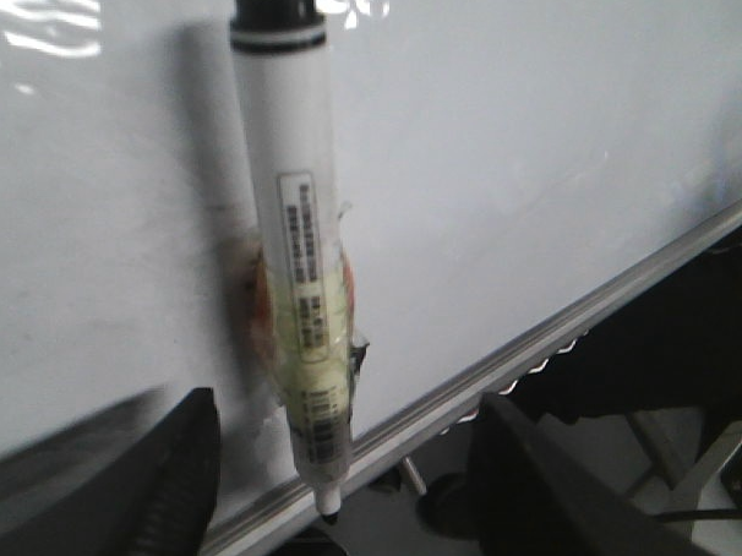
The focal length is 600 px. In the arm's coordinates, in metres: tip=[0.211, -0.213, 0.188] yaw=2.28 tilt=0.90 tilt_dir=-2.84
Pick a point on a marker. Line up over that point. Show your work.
Marker: at (300, 262)
Where the gripper would land: (305, 447)
Error right in the image ~ -0.019 m
Error up in the image ~ 0.026 m
Image right, in the arm's axes = (cos(yaw), sin(yaw)) = (cos(2.28), sin(2.28)) = (-0.651, 0.759)
Image up, in the arm's axes = (-sin(yaw), cos(yaw)) = (-0.759, -0.651)
Move = error right * image right + error up * image up = -0.019 * (-0.651, 0.759) + 0.026 * (-0.759, -0.651) = (-0.007, -0.031) m
New position = tip + move = (0.211, -0.213) + (-0.007, -0.031) = (0.204, -0.244) m
Length of the move = sqrt((-0.007)**2 + (-0.031)**2) = 0.032 m
Already lined up (within 0.02 m)? 0.032 >= 0.02, so no
